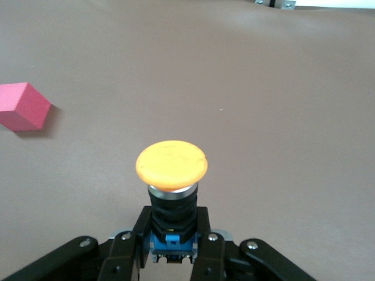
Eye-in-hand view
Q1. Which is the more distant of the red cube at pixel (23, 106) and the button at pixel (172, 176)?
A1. red cube

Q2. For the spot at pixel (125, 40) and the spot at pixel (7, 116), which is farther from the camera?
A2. spot at pixel (125, 40)

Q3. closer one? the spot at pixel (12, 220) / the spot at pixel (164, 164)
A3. spot at pixel (164, 164)

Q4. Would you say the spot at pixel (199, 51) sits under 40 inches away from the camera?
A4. Yes

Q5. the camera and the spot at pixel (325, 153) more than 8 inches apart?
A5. Yes

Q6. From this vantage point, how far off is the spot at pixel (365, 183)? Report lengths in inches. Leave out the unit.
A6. 11

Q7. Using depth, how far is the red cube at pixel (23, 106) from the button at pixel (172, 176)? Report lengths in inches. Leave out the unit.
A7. 15

